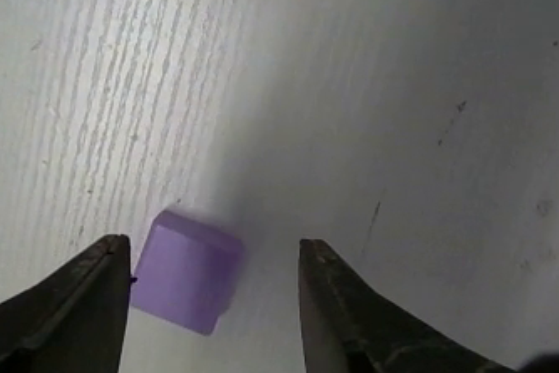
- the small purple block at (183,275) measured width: 3.0 centimetres
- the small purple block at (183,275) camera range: 20.4 centimetres
